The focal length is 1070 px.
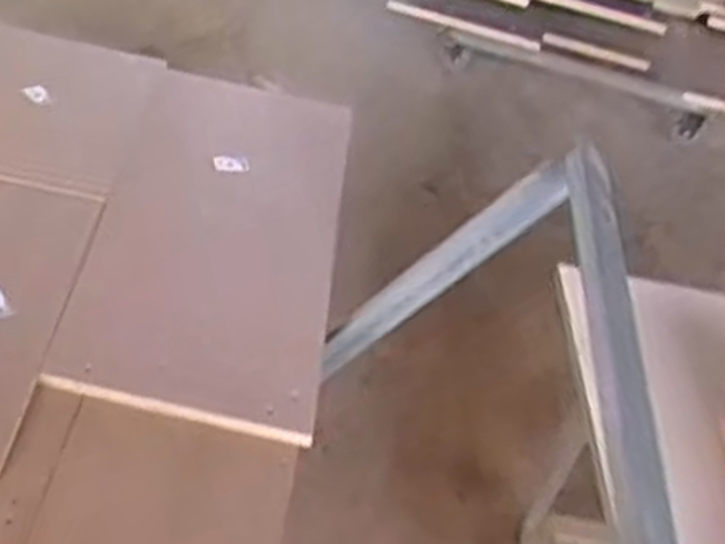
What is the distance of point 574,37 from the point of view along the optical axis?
2775 mm

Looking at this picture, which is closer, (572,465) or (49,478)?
(49,478)

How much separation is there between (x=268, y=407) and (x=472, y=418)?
0.818m

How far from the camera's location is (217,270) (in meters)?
1.607

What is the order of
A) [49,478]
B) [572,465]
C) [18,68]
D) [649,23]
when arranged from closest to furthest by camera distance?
1. [49,478]
2. [572,465]
3. [18,68]
4. [649,23]

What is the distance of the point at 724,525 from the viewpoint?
1.346 metres

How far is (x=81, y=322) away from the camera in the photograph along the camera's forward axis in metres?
1.473

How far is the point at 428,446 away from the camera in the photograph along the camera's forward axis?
7.218ft

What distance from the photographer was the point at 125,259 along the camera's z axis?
159.5 centimetres

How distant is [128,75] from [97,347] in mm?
785

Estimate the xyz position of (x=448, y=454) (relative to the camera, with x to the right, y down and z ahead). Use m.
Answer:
(0.166, 0.367, 2.182)

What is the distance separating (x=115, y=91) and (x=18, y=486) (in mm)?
975

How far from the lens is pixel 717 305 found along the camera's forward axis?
57.99 inches

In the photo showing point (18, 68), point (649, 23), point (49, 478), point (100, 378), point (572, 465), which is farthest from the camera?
point (649, 23)

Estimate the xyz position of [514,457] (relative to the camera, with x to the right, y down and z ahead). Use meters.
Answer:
(0.283, 0.358, 2.109)

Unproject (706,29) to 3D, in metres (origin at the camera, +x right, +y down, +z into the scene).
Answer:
(0.797, -0.569, 2.812)

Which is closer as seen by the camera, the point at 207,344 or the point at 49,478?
the point at 49,478

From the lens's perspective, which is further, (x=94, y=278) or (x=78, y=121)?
(x=78, y=121)

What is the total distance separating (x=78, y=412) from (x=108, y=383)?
97mm

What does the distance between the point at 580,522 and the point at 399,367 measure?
2.176ft

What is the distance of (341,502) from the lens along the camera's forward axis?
219.9cm

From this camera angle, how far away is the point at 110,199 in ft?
5.622

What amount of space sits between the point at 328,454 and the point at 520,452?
15.99 inches
